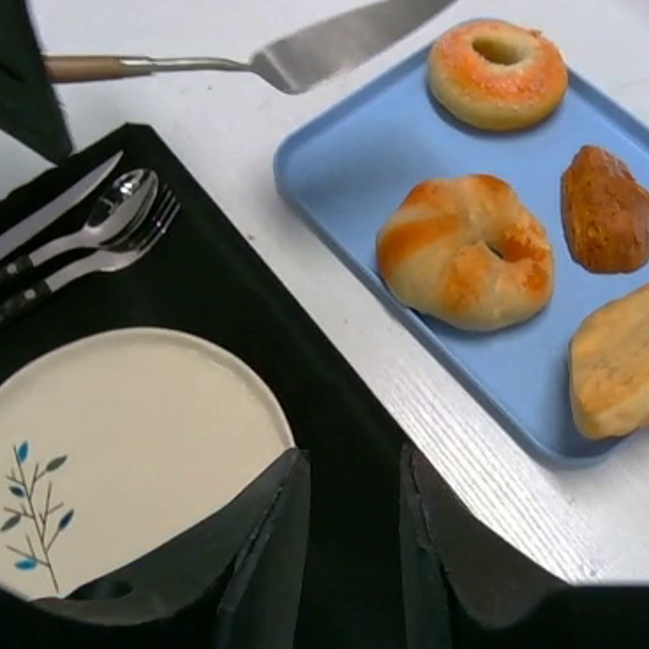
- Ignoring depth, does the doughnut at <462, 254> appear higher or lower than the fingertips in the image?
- In the image, the doughnut at <462, 254> appears higher than the fingertips.
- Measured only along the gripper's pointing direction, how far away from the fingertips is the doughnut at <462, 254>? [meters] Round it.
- 0.23 meters forward.
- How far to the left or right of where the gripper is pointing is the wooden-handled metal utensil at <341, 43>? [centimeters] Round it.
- Just about 2 centimeters to the left.
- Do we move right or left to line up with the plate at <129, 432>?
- Pretty sure it's left.
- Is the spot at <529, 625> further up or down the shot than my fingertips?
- The spot at <529, 625> is further down in the shot.
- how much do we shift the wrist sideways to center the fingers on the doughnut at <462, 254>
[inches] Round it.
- It's 2 inches to the right.
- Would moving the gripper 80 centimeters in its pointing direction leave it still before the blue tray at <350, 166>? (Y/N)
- N
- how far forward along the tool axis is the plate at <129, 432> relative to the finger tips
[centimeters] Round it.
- 15 centimeters or so.
